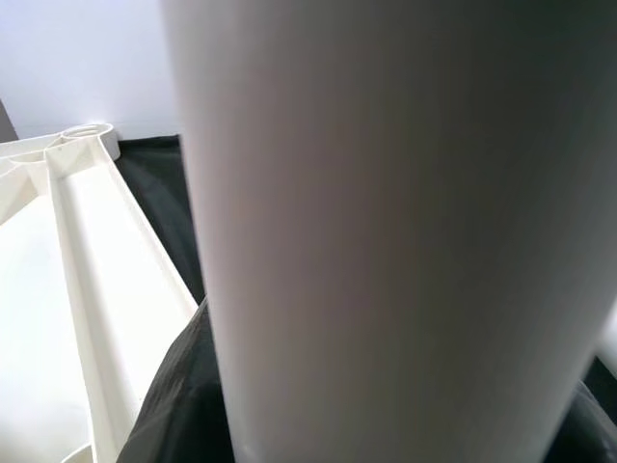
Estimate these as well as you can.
How far do you reckon pixel (550, 218) is from pixel (414, 297), in cm? 1.7cm
Estimate the distance between the camera and pixel (527, 28). Measure in cm. 3.4cm
At what distance from the camera does pixel (550, 218) appear, in cm? 4.1cm
Estimate depth: pixel (414, 297). Measure in cm. 4.5cm
By what amount is pixel (91, 303) deeper than pixel (450, 388), in cm? 16.0cm
Find the distance between pixel (533, 208) and the camera. Measure in cm. 4.0cm
From where this photo was taken, how far away is pixel (234, 203), in cm? 4.8cm
